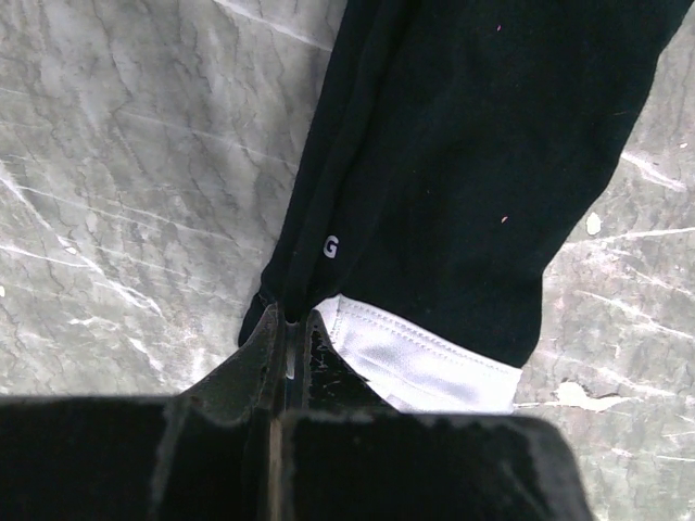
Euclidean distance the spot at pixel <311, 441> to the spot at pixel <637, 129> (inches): 7.0
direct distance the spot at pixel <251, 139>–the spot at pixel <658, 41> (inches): 5.2
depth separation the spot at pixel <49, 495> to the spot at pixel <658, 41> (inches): 4.8
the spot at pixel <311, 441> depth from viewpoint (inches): 1.3
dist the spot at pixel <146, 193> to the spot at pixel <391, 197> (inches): 3.4
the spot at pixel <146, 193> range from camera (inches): 6.4
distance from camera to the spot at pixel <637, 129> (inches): 6.5
